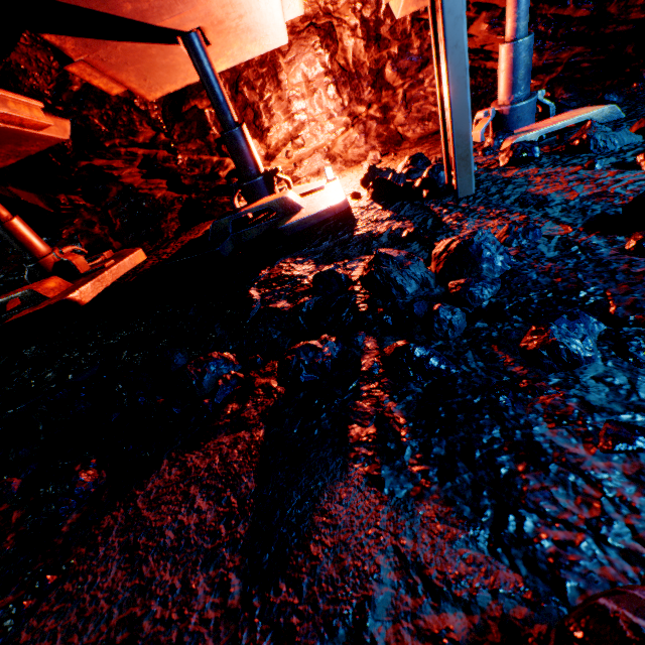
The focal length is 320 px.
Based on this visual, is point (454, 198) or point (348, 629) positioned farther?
point (454, 198)

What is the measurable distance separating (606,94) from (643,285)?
10.3 ft

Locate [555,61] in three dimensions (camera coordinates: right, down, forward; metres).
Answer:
(3.24, -3.62, 4.48)

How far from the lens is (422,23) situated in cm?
427

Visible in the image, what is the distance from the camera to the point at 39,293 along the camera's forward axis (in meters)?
3.25

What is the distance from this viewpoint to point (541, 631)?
0.54 m

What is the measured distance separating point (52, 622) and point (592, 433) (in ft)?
4.61

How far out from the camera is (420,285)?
5.01 feet

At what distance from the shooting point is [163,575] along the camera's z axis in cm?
81

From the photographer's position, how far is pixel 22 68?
13.2 feet

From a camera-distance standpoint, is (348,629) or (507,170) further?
(507,170)

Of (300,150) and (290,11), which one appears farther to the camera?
(300,150)

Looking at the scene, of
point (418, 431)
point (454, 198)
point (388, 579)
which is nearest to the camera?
point (388, 579)

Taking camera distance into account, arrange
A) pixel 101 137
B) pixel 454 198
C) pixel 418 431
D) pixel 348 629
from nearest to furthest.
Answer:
1. pixel 348 629
2. pixel 418 431
3. pixel 454 198
4. pixel 101 137

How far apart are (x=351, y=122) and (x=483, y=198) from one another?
145 inches

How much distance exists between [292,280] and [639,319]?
1513 mm

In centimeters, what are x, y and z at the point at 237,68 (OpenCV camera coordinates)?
(-116, -346, 439)

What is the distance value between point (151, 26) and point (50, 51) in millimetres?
3003

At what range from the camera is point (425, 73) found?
15.5ft

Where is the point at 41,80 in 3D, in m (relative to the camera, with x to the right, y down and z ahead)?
(-3.63, -3.14, 4.18)

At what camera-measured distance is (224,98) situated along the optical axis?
291 centimetres

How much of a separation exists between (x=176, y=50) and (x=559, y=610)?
393cm

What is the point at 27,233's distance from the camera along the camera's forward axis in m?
3.60
